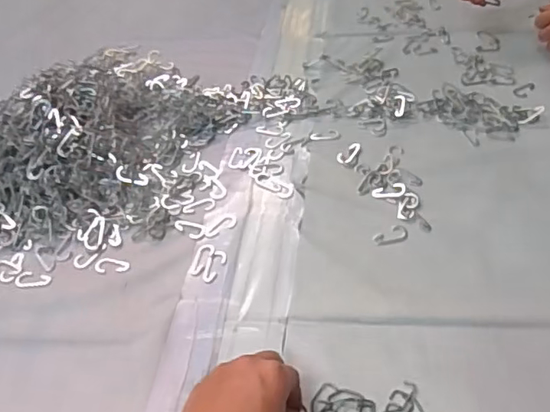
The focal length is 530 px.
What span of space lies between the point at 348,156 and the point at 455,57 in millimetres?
265

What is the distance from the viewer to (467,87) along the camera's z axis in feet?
2.310

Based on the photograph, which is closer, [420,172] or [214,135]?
[420,172]

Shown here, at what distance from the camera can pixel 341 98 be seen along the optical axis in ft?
2.381

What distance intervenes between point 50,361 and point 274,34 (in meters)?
0.595

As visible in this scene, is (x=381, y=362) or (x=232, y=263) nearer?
(x=381, y=362)

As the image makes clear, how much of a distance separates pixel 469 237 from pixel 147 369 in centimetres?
34.0

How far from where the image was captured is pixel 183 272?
56.1 cm

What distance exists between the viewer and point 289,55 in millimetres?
822

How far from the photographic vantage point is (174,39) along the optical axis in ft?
2.954

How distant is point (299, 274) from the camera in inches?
21.35

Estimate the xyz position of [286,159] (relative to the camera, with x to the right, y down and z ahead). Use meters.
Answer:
(0.014, -0.058, 0.658)

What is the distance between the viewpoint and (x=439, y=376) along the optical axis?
17.74 inches

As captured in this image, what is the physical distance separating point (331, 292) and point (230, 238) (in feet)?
0.424

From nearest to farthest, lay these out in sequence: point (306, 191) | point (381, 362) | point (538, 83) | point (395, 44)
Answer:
point (381, 362), point (306, 191), point (538, 83), point (395, 44)

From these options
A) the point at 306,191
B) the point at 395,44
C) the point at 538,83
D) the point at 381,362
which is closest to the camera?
the point at 381,362

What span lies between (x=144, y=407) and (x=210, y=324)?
8.8 cm

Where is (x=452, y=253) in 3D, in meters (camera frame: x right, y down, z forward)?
(0.180, 0.048, 0.533)

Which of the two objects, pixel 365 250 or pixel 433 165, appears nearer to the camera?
pixel 365 250

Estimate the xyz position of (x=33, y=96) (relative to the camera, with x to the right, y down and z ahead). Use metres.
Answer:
(-0.288, -0.132, 0.649)

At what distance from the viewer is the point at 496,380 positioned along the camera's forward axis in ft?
1.474

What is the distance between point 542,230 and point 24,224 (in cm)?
57.3

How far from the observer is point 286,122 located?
2.323ft
